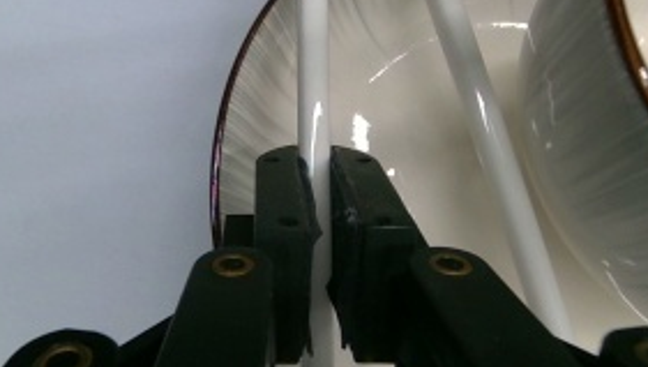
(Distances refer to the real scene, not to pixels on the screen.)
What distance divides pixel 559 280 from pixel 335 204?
7.3 cm

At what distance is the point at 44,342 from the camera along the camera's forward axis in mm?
59

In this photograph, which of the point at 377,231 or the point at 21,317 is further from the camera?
the point at 21,317

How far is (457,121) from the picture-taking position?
5.66 inches

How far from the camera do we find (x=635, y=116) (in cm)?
7.5

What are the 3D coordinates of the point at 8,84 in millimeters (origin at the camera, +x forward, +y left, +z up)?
(135, 91, 29)

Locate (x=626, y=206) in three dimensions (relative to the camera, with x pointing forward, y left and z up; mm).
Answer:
(82, -47, -4)

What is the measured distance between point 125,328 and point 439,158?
0.094 m

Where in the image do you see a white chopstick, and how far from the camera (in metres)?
[314,51], 0.108 metres

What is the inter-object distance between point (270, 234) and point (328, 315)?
25 mm

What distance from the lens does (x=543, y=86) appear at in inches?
3.77

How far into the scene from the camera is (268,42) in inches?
4.41

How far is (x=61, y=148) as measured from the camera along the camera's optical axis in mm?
131

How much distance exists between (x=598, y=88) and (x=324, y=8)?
0.052 meters

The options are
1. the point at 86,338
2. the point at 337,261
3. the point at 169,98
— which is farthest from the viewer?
the point at 169,98

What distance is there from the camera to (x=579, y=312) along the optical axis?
0.433 feet

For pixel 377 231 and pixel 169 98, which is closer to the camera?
pixel 377 231

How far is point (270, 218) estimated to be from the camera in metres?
0.083
